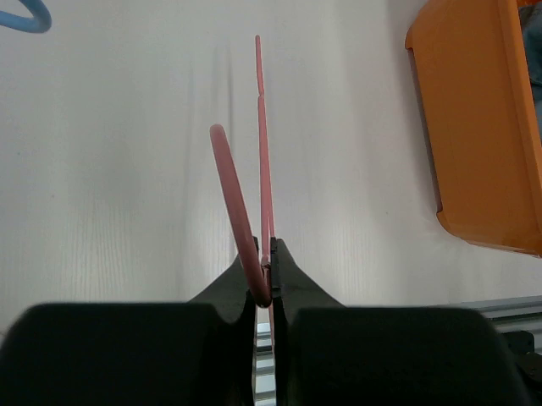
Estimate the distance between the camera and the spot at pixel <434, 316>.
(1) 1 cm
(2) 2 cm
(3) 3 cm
(3) 3 cm
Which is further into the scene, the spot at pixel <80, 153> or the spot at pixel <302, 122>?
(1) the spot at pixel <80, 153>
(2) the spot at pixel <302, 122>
(2) the spot at pixel <302, 122>
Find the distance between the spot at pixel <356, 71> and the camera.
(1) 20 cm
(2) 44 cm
(2) 44 cm
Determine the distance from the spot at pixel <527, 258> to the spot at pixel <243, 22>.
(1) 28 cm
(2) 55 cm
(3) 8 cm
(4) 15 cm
(2) 55 cm
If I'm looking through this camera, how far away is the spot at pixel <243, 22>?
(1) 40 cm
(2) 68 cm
(1) 40 cm
